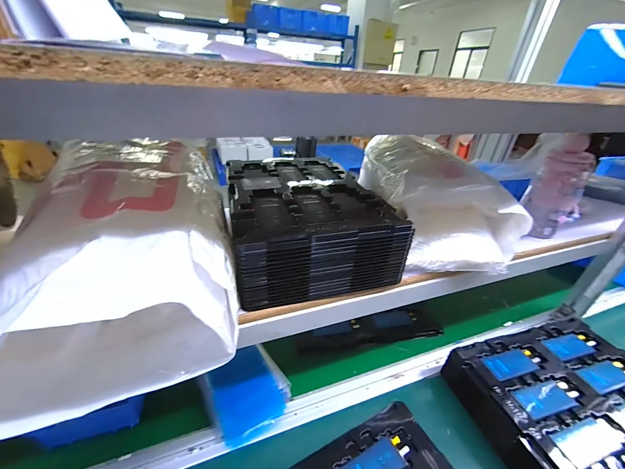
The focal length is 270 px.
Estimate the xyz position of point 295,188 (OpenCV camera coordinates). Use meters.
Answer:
(-0.028, -0.074, 0.440)

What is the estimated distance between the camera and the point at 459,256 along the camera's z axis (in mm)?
426

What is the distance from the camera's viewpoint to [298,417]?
45.7 centimetres

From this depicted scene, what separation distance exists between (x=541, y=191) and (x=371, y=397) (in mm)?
515

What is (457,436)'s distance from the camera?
442 mm

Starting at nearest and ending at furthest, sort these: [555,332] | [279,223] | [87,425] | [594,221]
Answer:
[279,223] < [87,425] < [555,332] < [594,221]

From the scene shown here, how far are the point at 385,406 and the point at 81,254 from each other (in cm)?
48.9

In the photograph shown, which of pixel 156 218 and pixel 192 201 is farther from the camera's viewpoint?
pixel 192 201

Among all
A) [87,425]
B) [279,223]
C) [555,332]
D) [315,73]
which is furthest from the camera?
[555,332]

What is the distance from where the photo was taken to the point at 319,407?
47.5cm

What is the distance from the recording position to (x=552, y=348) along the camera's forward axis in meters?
0.52

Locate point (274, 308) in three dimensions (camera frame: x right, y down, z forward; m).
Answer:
(-0.050, 0.097, 0.355)

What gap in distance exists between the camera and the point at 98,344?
241 mm

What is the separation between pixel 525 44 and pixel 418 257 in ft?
2.18

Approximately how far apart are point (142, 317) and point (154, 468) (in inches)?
11.50

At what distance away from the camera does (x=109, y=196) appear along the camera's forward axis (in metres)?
0.28

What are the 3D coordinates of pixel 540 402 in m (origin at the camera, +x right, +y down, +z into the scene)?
(0.357, 0.262, 0.425)

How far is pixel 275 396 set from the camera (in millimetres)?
442

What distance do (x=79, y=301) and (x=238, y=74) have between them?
18.7 cm

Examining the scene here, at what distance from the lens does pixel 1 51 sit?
13.2 cm

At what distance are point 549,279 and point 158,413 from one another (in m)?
0.95

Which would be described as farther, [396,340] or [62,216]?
[396,340]

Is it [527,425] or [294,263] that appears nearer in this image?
[294,263]
